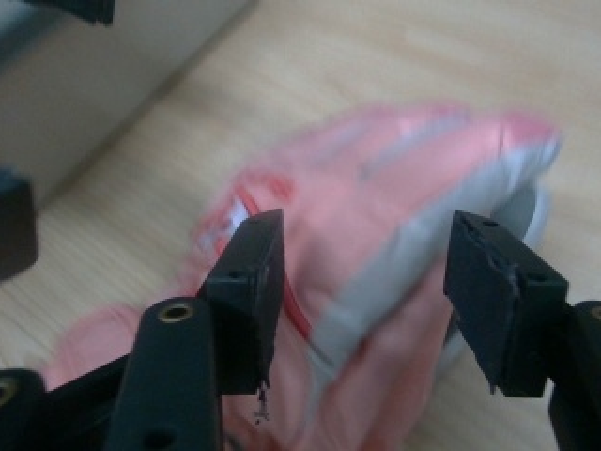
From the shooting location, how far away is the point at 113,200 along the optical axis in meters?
0.242

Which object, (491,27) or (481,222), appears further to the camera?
(491,27)

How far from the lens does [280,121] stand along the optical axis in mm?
248

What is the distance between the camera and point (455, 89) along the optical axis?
0.236m

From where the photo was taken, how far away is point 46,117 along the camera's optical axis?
22.3 cm

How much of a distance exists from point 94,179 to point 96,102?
0.148 ft

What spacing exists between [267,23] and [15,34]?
0.159 metres

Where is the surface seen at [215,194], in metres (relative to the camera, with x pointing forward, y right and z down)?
(0.230, -0.047, -0.017)

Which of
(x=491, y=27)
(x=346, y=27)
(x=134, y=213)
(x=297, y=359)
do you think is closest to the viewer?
(x=297, y=359)

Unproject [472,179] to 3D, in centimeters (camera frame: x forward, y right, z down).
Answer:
(11.1, 4.8, -1.3)

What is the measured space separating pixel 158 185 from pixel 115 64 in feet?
0.239

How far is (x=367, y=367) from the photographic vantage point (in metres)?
0.109

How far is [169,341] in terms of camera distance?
0.063 meters

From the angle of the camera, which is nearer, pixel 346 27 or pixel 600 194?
pixel 600 194

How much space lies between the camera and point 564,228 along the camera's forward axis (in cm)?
18.4

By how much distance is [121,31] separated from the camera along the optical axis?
232 millimetres

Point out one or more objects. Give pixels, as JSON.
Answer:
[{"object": "blurred glove", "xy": [380, 217]}]

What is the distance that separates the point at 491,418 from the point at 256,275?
0.442 ft
